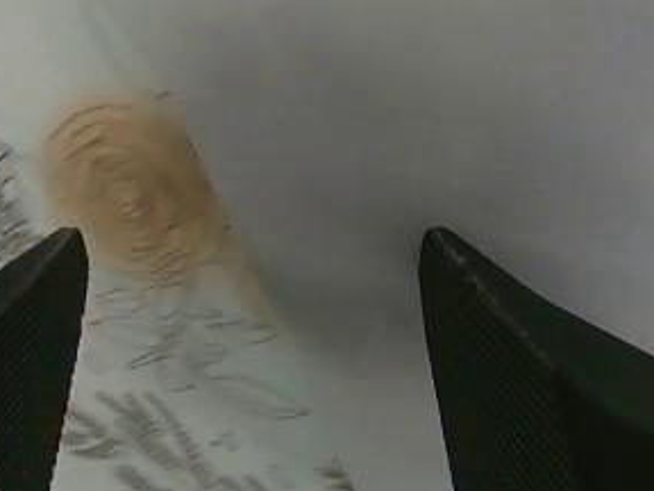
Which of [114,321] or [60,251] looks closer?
[60,251]

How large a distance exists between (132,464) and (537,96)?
131mm

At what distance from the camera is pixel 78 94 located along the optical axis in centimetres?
16.5

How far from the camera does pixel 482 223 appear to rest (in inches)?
5.88

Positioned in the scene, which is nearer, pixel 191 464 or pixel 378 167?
pixel 378 167

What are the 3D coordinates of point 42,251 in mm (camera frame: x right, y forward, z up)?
(-42, 131, -1)

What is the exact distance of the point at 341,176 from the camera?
0.154 m

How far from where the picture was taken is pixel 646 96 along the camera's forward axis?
130 millimetres

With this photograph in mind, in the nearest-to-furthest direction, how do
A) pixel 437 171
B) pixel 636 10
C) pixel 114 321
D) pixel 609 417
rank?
pixel 609 417
pixel 636 10
pixel 437 171
pixel 114 321

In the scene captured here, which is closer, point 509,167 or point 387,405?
point 509,167

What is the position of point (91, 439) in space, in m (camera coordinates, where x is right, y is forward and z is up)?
(-0.056, 0.214, -0.045)

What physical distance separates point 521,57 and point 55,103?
0.088 meters

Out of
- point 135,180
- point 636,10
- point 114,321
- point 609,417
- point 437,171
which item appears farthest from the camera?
point 114,321

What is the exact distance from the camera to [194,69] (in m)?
0.153

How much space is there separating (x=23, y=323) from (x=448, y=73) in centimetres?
7.3

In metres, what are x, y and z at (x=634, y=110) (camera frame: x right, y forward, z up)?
(0.045, 0.131, 0.020)

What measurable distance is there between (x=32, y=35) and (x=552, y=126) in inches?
3.75

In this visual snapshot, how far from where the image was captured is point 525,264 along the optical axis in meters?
0.151

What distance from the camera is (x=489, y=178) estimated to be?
14.5 cm

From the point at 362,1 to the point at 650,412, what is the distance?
0.263 feet

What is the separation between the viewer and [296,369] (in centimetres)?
18.0

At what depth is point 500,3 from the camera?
130 mm
